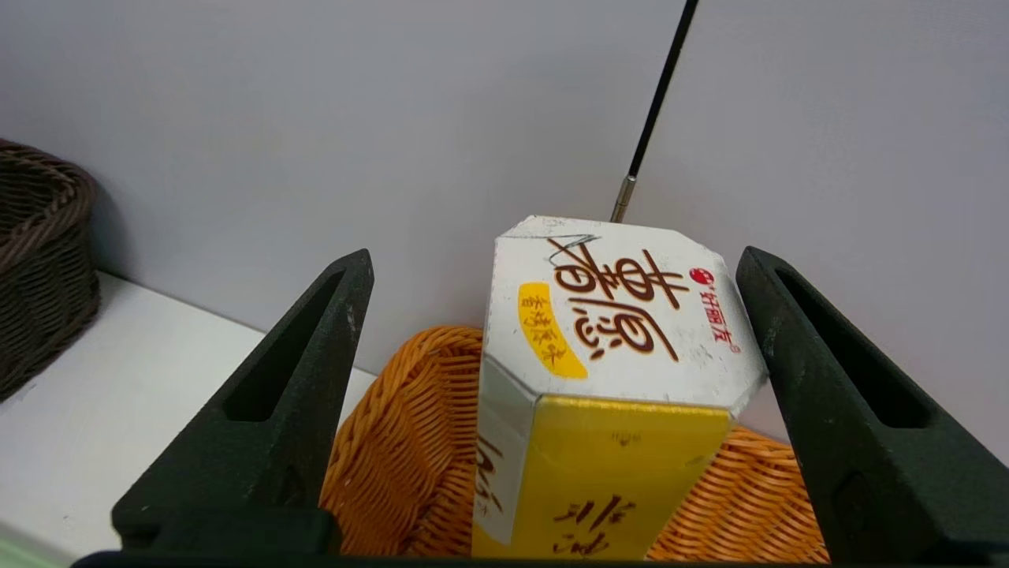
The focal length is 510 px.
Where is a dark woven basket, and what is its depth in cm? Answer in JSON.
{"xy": [47, 188], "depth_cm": 30.9}
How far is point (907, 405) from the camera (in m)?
0.078
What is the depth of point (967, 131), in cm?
15.7
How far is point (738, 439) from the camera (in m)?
0.258
